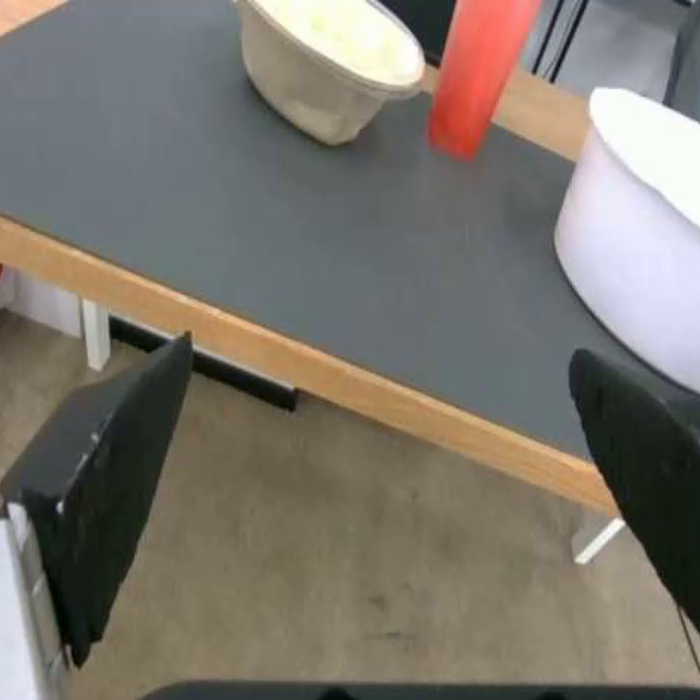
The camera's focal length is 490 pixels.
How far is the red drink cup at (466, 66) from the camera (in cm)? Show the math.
Physical size ≈ 5.8 cm
Endpoints: (443, 57), (505, 81)
Size in pixels = sqrt((505 - 443)^2 + (81 - 57)^2) = 66 px
Depth = focal length * physical size / size in pixels = 490 * 5.8 / 66 = 43.1 cm
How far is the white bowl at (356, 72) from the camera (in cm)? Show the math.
Physical size ≈ 14.0 cm
Endpoints: (247, 72), (423, 72)
Size in pixels = 423 - 247 = 176 px
Depth = focal length * physical size / size in pixels = 490 * 14.0 / 176 = 39.0 cm
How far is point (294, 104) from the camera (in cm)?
37.9
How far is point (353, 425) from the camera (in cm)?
128.5
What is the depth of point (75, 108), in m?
0.322
